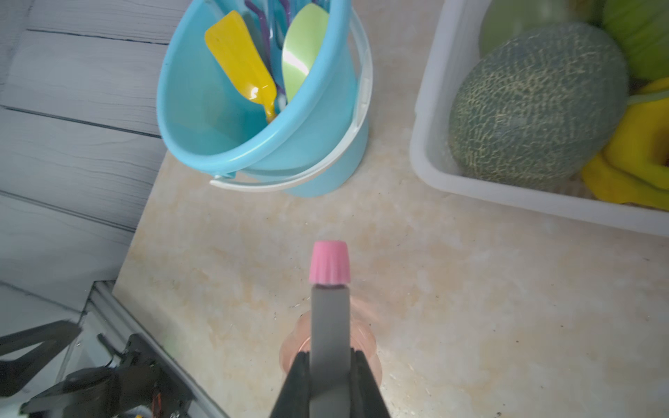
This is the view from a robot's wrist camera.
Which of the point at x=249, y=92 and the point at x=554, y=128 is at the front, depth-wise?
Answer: the point at x=554, y=128
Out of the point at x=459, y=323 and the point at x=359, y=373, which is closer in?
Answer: the point at x=359, y=373
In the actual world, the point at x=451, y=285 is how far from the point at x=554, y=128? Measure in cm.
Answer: 16.7cm
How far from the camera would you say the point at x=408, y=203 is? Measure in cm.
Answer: 30.3cm
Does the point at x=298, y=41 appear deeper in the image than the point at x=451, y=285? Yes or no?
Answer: no
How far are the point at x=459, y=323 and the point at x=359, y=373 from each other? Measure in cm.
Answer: 23.9cm
